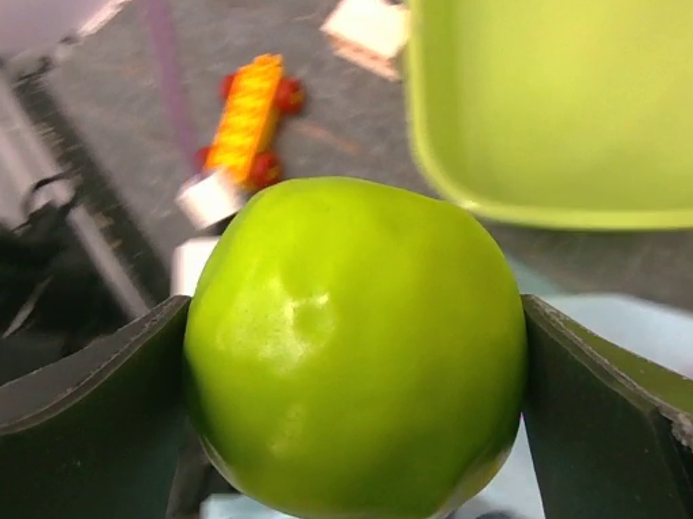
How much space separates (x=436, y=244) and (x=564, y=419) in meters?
0.041

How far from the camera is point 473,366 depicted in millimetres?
108

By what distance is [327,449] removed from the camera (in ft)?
0.333

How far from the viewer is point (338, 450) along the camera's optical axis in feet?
0.333

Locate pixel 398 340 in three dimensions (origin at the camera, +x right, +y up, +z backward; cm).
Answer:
(0.9, -1.4, -10.2)

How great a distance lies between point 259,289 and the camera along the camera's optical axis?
106mm

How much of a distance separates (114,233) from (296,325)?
1.369 feet

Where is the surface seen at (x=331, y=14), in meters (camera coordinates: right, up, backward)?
(-0.012, 0.202, -0.474)

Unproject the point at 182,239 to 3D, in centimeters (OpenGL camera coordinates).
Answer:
(-12.7, 1.6, -45.8)

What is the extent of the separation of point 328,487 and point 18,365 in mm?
187

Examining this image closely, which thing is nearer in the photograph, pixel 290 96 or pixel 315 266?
pixel 315 266

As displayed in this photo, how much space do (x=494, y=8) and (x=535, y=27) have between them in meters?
0.036

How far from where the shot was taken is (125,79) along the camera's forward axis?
522 millimetres

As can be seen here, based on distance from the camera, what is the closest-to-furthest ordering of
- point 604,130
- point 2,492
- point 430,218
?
point 2,492
point 430,218
point 604,130

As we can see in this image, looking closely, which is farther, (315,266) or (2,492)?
(315,266)

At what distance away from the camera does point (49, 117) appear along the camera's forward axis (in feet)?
1.761

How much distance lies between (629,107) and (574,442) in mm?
341

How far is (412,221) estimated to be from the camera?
114mm

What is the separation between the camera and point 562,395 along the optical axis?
0.365 ft

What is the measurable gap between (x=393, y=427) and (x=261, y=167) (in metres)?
0.348

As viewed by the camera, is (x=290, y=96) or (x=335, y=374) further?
(x=290, y=96)

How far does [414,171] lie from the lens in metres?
0.416

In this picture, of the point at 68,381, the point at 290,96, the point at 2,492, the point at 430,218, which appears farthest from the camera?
the point at 290,96
